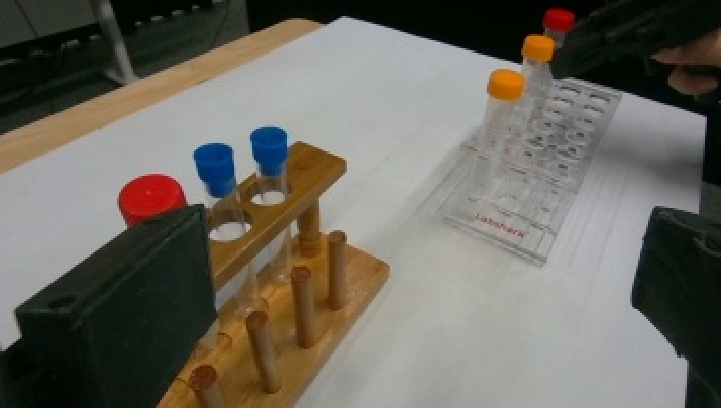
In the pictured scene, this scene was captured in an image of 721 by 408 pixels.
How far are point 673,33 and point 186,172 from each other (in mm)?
385

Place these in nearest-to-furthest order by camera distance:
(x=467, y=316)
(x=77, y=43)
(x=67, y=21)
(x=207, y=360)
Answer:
(x=207, y=360) → (x=467, y=316) → (x=67, y=21) → (x=77, y=43)

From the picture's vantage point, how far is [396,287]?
0.290 meters

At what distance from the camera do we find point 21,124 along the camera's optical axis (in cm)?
157.0

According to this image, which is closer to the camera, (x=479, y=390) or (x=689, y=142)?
(x=479, y=390)

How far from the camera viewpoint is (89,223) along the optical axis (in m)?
0.330

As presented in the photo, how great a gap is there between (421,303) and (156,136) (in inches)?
11.68

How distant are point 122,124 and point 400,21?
3.106 ft

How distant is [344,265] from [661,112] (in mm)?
450

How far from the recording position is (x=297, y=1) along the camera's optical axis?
1.421 m

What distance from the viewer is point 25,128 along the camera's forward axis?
0.460 metres

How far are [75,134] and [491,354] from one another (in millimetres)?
443

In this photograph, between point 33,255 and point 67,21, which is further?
point 67,21

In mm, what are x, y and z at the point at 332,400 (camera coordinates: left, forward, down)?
(15, 232, 105)

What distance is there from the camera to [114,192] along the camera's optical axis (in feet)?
1.169

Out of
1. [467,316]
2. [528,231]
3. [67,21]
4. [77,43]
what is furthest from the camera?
[77,43]

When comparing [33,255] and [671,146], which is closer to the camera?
[33,255]

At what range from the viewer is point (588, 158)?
0.958 ft

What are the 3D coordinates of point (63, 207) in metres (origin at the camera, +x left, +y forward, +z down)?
(0.225, 0.342, 0.002)

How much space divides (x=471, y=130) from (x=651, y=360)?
0.261 metres

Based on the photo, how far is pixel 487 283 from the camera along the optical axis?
0.293 meters

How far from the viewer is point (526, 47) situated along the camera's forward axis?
0.307m

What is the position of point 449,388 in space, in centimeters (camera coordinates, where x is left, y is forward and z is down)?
(-4.9, 23.8, 10.2)
